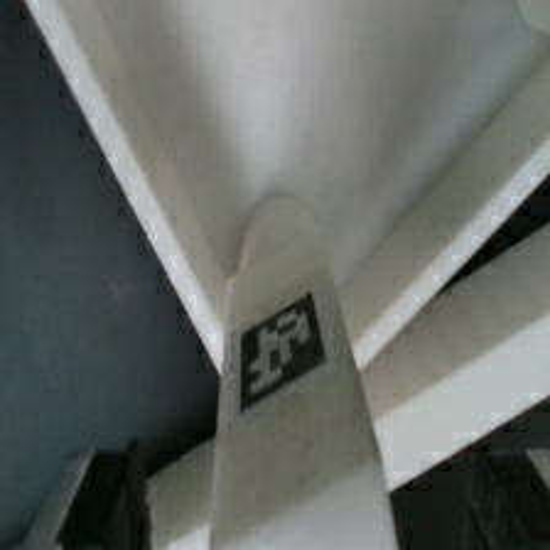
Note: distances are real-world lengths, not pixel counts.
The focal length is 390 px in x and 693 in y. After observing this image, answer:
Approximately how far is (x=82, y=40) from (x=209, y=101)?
4.0cm

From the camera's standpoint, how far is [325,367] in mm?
84

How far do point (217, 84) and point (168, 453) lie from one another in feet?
0.307

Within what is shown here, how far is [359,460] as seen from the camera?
6.7 centimetres

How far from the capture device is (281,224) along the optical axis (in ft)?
0.440

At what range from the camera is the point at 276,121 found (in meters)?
0.137

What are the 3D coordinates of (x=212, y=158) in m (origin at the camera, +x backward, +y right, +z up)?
(-0.138, -0.024, 0.023)

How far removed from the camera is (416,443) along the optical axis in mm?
144

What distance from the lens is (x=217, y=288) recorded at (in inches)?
5.34

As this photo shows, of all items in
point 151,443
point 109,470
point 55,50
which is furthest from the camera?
point 151,443

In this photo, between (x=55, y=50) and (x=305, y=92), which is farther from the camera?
(x=305, y=92)

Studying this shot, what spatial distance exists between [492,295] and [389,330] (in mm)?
47

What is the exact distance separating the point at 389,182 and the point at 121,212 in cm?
10.0

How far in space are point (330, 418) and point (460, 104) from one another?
9.9cm

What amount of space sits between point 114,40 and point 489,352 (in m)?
0.141

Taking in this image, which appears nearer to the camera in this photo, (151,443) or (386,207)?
(386,207)

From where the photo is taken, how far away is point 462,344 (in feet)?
0.467

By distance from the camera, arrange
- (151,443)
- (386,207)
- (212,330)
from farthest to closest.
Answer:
(151,443) > (386,207) > (212,330)

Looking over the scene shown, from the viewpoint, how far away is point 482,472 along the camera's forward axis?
7.9cm

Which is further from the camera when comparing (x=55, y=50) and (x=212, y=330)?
(x=212, y=330)

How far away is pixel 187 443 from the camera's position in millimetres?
170

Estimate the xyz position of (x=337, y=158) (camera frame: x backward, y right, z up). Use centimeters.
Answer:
(-14.2, 2.1, 2.3)

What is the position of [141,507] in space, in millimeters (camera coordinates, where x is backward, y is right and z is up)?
(-83, -29, -28)
